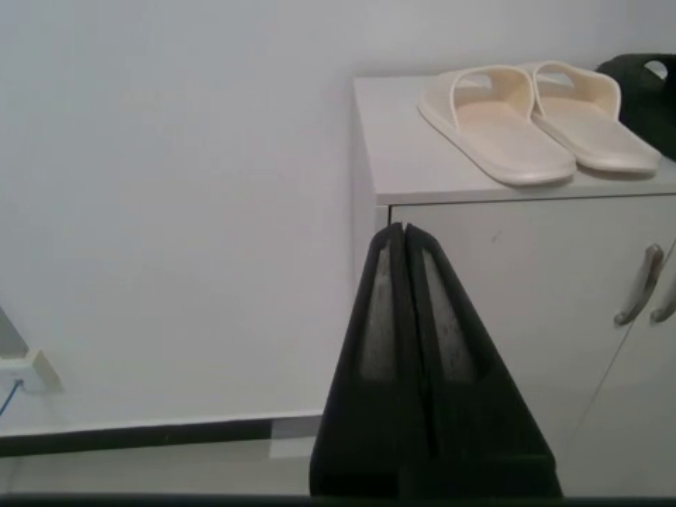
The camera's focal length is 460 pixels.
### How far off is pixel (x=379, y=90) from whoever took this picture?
15.0 in

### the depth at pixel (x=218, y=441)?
28.4 in

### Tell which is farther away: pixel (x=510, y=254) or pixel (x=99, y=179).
Pixel (x=99, y=179)

